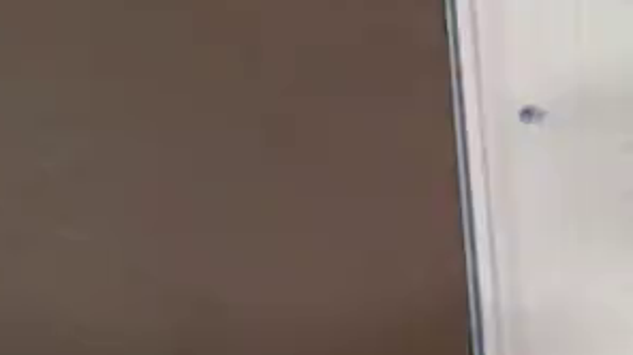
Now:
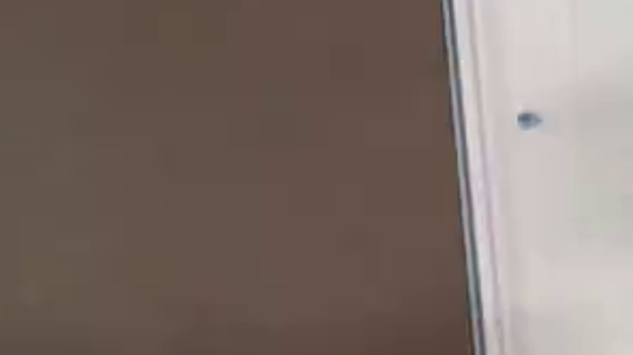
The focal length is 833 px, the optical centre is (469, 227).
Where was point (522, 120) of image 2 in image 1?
[524, 115]
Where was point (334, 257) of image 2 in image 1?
[332, 253]
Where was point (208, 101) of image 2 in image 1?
[206, 95]
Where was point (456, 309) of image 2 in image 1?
[454, 306]
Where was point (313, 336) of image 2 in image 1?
[310, 333]
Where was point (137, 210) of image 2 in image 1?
[133, 204]
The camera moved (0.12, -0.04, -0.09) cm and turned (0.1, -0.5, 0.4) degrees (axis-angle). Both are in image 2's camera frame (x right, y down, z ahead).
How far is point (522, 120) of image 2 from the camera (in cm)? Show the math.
In image 1: (524, 115)
Lens distortion: small
With the camera's turn undone = (524, 115) rotated by (-0.1, 0.5, -0.4) degrees = (531, 116)
Parallax in x = 531 - 522 = 9 px, too small to triangulate
Depth ~ 14.3 cm
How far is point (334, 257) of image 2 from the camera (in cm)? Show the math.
In image 1: (332, 253)
Lens distortion: small
With the camera's turn undone = (332, 253) rotated by (-0.1, 0.5, -0.4) degrees = (340, 255)
Parallax in x = 340 - 334 = 6 px, too small to triangulate
Depth ~ 15.1 cm
